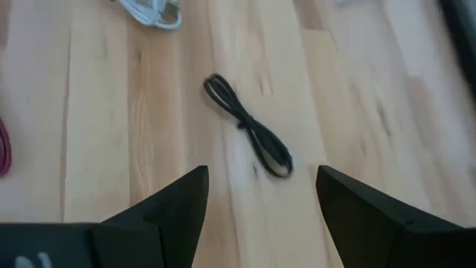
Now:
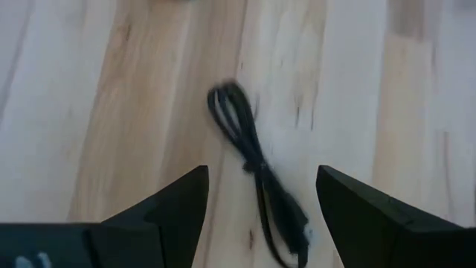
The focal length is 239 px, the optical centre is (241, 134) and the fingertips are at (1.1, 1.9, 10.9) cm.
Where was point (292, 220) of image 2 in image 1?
[279, 146]
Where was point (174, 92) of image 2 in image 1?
[180, 89]
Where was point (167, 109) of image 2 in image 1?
[178, 100]
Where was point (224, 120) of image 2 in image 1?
[219, 98]
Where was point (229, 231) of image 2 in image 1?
[240, 170]
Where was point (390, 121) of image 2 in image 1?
[319, 82]
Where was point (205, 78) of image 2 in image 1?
[198, 76]
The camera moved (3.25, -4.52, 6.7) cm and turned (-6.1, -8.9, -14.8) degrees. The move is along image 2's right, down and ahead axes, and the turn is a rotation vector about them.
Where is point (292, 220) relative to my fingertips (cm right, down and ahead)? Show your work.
In image 1: (279, 146)
Lens distortion: small
Without the rotation = (279, 146) rotated by (6.1, 8.9, 14.8) degrees = (317, 135)
Disparity in y = 135 - 220 = -85 px
Pixels from centre = 135 - 134 = 1 px
Depth = (focal length * move down - pixels from centre * move ahead) / disparity = (239 * (-4.52) - 1 * 6.7) / (-85) = (-1080.28 - 6.7) / (-85) = -1086.98 / (-85) = 12.8 cm
Right of the camera = (x - centre x) * depth / focal length = (292 - 241) * 12.8 / 239 = 2.7 cm
Down from the camera = (y - centre y) * depth / focal length = (220 - 134) * 12.8 / 239 = 4.6 cm
From the fingertips = (right, down, depth) - fingertips = (2.7, 4.6, 12.8) - (1.1, 1.9, 10.9) = (1.6, 2.7, 1.9) cm
Is that point where the fingertips would close? no
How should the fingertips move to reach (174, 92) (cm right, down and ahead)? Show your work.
In image 1: (180, 89)
Lens distortion: small
Without the rotation = (180, 89) rotated by (6.1, 8.9, 14.8) degrees = (234, 54)
Disparity in x = 234 - 174 = 60 px
Pixels from centre = 234 - 241 = -7 px
Depth = (focal length * move right - pixels from centre * move ahead) / disparity = (239 * 3.25 - (-7) * 6.7) / 60 = (776.75 - (-46.9)) / 60 = 823.65 / 60 = 13.7 cm
Right of the camera = (x - centre x) * depth / focal length = (174 - 241) * 13.7 / 239 = -3.8 cm
Down from the camera = (y - centre y) * depth / focal length = (92 - 134) * 13.7 / 239 = -2.4 cm
From the fingertips = (right, down, depth) - fingertips = (-3.8, -2.4, 13.7) - (1.1, 1.9, 10.9) = (-4.9, -4.3, 2.8) cm
Is that point where the fingertips would close? no
